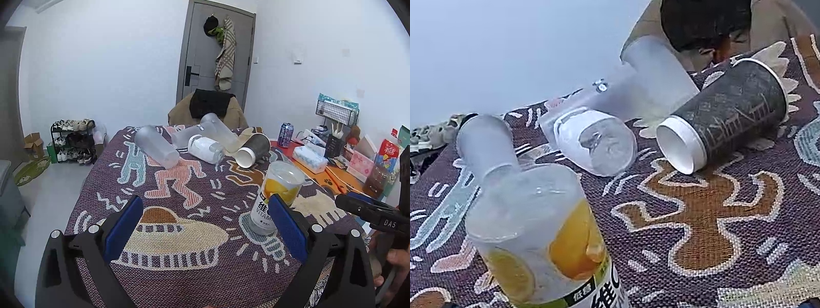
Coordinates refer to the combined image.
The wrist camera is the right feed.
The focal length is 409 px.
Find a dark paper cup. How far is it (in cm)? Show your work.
Position in the image: (723, 123)
Endpoints: (703, 87), (740, 146)
Apparent size = √((740 − 703)² + (146 − 87)²) = 70 px
Real size ≈ 7.5 cm
Depth = focal length × real size ÷ apparent size = 409 × 7.5 ÷ 70 = 43.8 cm
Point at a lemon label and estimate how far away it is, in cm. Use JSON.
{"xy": [557, 269], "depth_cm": 18.9}
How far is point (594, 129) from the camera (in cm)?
46.3
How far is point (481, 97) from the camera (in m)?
2.070
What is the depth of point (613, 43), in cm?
187.9
